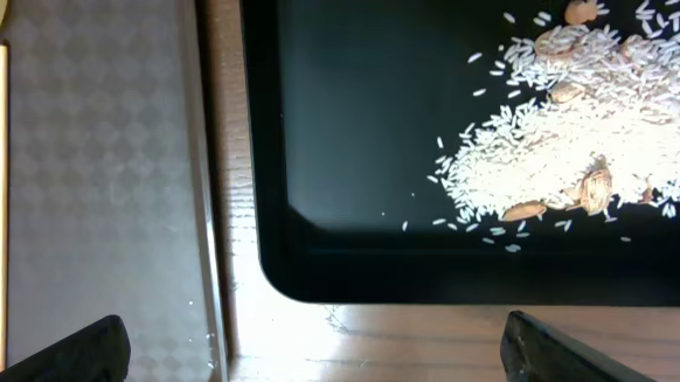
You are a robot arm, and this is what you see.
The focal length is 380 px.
[request] From the wrist cam's point of view, where is the black tray at <363, 81> relative to the gripper's aim, horizontally and vertically?
[A] 2.8 centimeters to the right / 5.0 centimeters up [B] 2.8 centimeters to the left / 5.0 centimeters down [C] 2.8 centimeters to the right / 5.0 centimeters down [D] 2.8 centimeters to the left / 5.0 centimeters up
[reply] A
[request] In the direction the gripper is pointing, how far off is the black tray at <363, 81>?
[A] 27.4 centimeters [B] 13.2 centimeters
[reply] B
